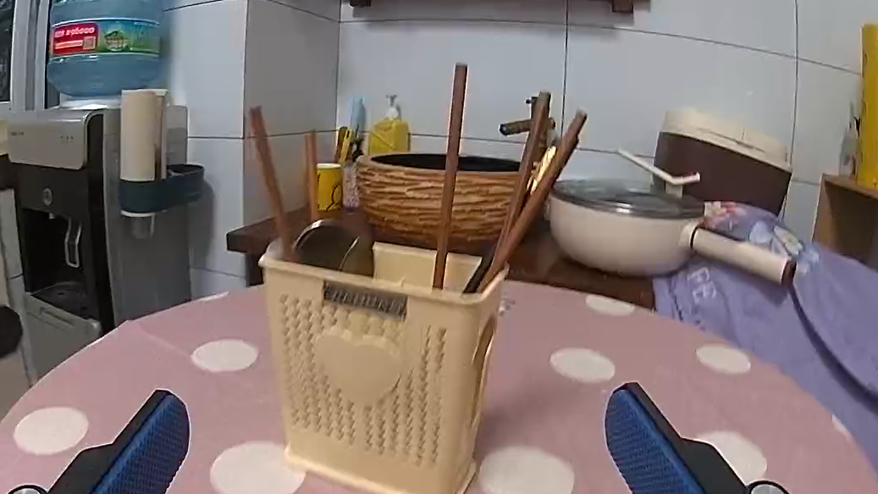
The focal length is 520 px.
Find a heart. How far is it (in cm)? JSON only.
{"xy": [363, 369], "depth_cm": 30.0}
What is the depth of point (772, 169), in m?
0.822
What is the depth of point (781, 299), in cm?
61.3
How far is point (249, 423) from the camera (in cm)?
39.8
